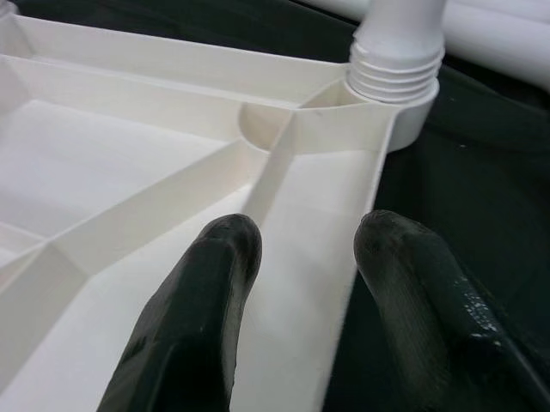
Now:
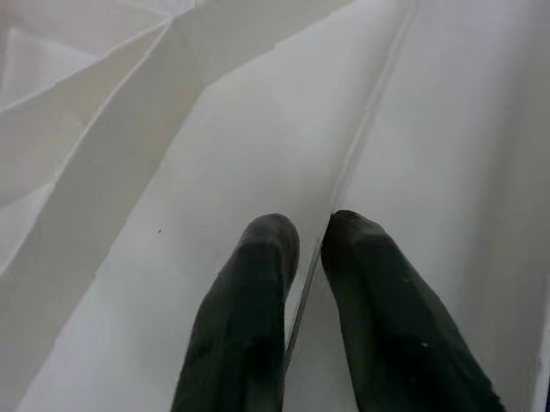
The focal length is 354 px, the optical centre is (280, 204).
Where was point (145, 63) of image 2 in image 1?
out of view
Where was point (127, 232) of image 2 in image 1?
out of view
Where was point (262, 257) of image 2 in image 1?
on the gripper
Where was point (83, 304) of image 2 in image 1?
out of view
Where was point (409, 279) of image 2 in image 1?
on the gripper
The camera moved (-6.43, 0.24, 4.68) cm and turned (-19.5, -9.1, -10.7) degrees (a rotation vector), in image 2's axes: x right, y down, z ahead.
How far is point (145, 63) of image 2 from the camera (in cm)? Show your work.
Match in image 1: out of view, so can't triangulate
Estimated depth ≈ 15.2 cm
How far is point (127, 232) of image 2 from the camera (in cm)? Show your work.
Match in image 1: out of view, so can't triangulate
Estimated depth ≈ 16.5 cm
